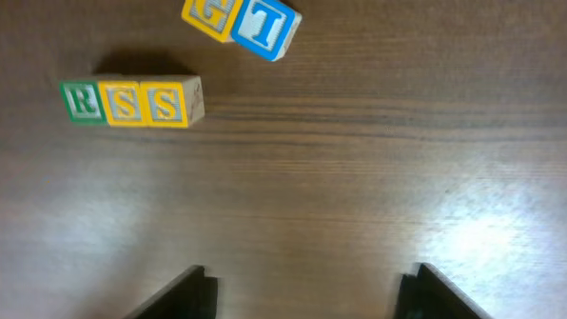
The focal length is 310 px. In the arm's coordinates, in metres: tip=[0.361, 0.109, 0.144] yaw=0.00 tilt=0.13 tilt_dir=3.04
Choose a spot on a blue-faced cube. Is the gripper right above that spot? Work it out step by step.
Blue-faced cube: at (266, 24)
Where the gripper would land: (317, 136)
Error right in the picture ≈ -0.030 m
Error up in the picture ≈ 0.076 m
Picture right, in the arm's axes = (cos(yaw), sin(yaw)) = (cos(0.00), sin(0.00)) = (1.000, 0.000)
Picture up, in the arm's axes = (-sin(yaw), cos(yaw)) = (0.000, 1.000)
Move = error right × picture right + error up × picture up = -0.030 × (1.000, 0.000) + 0.076 × (0.000, 1.000) = (-0.030, 0.076) m
New position = tip + move = (0.361, 0.109) + (-0.030, 0.076) = (0.331, 0.185) m
Length of the move = √((-0.030)² + 0.076²) = 0.082 m
Lined up (within 0.02 m)? 0.082 ≥ 0.02, so no
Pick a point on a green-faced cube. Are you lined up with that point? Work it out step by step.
Green-faced cube: at (80, 93)
Where the gripper would land: (317, 136)
Error right in the picture ≈ -0.163 m
Error up in the picture ≈ 0.033 m
Picture right, in the arm's axes = (cos(yaw), sin(yaw)) = (cos(0.00), sin(0.00)) = (1.000, 0.000)
Picture up, in the arm's axes = (-sin(yaw), cos(yaw)) = (0.000, 1.000)
Move = error right × picture right + error up × picture up = -0.163 × (1.000, 0.000) + 0.033 × (0.000, 1.000) = (-0.163, 0.033) m
New position = tip + move = (0.361, 0.109) + (-0.163, 0.033) = (0.198, 0.142) m
Length of the move = √((-0.163)² + 0.033²) = 0.166 m
Lined up (within 0.02 m)? 0.166 ≥ 0.02, so no
